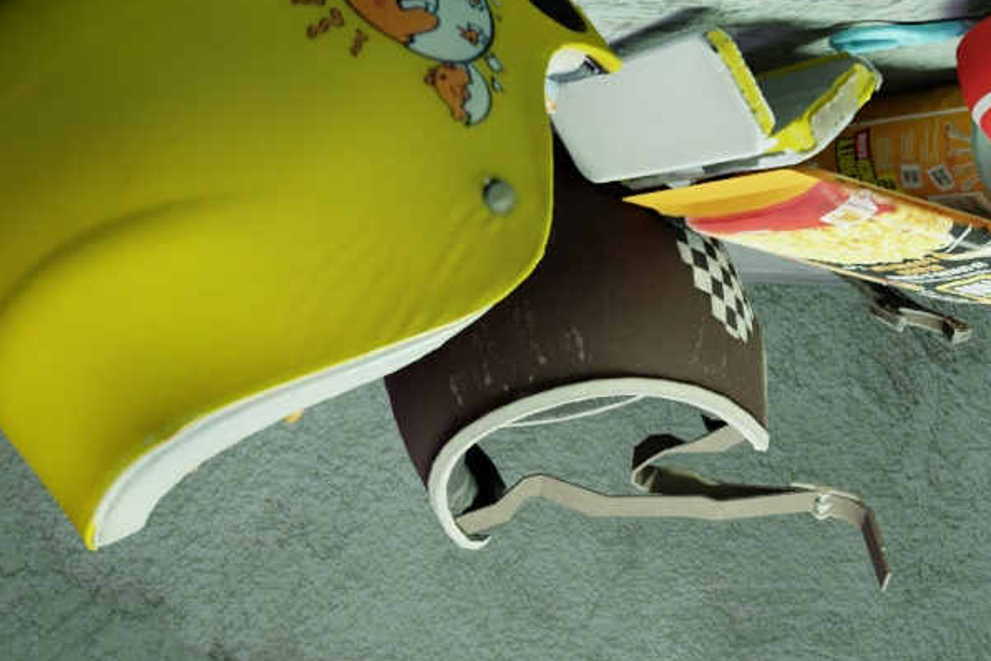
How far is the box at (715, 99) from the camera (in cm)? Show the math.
Endpoints: (553, 126), (878, 78)
Physical span: about 16.3 cm
Apparent span = sqrt((878 - 553)^2 + (126 - 78)^2) = 329 px
Focal length: about 1520 px
Depth = focal length * physical span / apparent span = 1520 * 16.3 / 329 = 75.3 cm
